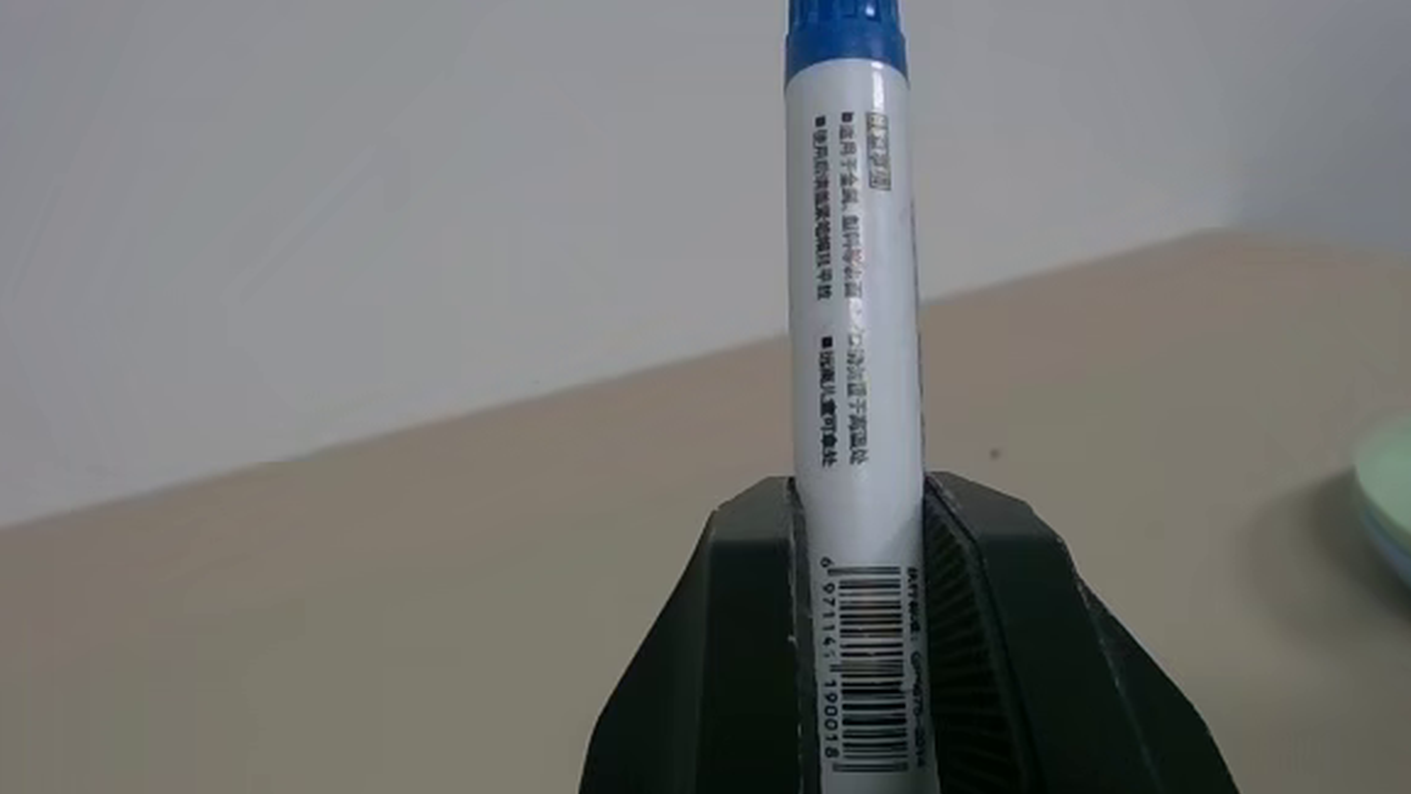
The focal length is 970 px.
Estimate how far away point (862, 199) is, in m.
0.093
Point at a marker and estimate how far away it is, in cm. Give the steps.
Location: (848, 79)
Edge pixels: (793, 426), (918, 420)
Span in the image = √((918 − 793)² + (426 − 420)²) = 125 px
Actual span ≈ 1.2 cm
Distance from the camera = focal length × actual span / span in the image = 970 × 1.2 / 125 = 9.3 cm
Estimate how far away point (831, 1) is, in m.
0.096
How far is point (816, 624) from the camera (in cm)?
8.6
